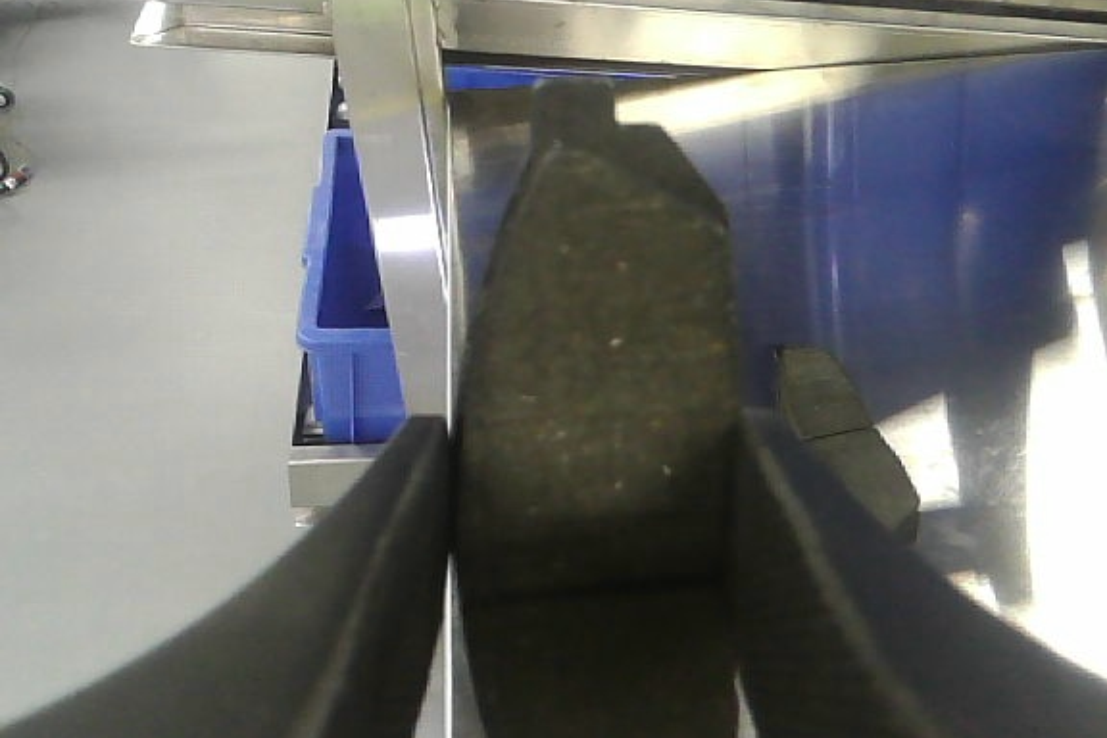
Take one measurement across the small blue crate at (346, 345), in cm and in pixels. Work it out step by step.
True span ≈ 26.4 cm
Endpoints: (315, 189), (365, 442)
Apparent span = √((365 - 315)² + (442 - 189)²) = 258 px
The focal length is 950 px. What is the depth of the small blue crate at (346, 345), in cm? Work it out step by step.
Distance from the camera = focal length · true span / apparent span = 950 · 26.4 / 258 = 97.2 cm
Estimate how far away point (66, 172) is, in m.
1.829
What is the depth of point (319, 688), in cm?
6.5
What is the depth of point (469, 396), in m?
0.107
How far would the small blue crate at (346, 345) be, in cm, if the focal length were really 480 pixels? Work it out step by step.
Distance from the camera = focal length · true span / apparent span = 480 · 26.4 / 258 = 49.1 cm
